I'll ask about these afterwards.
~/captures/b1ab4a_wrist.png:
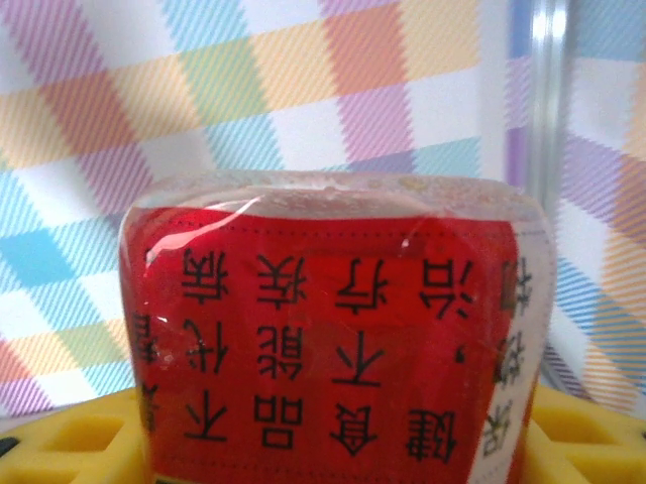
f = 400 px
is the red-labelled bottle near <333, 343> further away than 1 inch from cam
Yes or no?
yes
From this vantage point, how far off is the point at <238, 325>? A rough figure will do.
about 2 inches
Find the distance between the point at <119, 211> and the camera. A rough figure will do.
about 22 inches
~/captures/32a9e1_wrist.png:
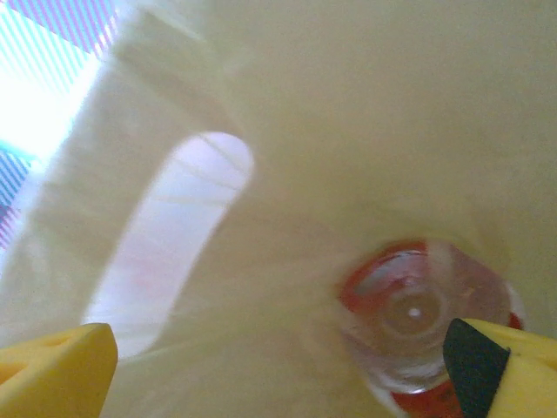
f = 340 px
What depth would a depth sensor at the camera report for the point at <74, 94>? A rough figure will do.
about 17 inches
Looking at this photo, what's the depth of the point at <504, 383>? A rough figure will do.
about 3 inches
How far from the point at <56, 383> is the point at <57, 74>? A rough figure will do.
about 18 inches
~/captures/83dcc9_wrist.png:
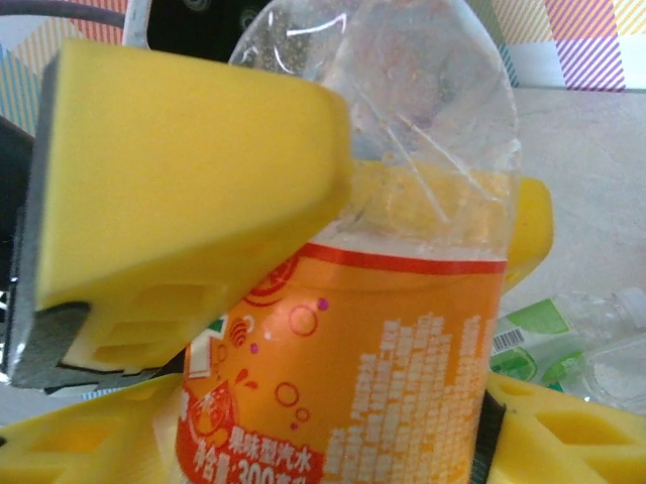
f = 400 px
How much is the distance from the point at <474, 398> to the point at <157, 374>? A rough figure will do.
about 3 inches
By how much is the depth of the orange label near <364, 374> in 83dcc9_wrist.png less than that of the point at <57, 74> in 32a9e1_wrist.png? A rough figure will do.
15 inches
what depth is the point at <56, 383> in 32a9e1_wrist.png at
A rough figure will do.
about 3 inches
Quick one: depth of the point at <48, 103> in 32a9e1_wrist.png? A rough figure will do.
about 17 inches
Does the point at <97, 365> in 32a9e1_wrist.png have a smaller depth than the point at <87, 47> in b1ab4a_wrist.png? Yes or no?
yes
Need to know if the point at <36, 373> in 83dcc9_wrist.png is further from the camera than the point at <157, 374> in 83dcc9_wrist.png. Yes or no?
no
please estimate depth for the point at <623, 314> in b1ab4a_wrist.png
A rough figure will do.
about 18 inches
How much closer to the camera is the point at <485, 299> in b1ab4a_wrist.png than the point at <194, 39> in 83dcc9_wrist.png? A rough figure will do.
3 inches
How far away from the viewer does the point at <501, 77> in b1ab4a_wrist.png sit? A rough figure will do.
about 19 inches
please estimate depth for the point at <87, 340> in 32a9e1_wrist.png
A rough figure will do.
about 3 inches
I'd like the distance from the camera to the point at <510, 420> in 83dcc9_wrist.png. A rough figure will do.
about 3 inches
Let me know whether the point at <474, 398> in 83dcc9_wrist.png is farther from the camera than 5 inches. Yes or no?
no
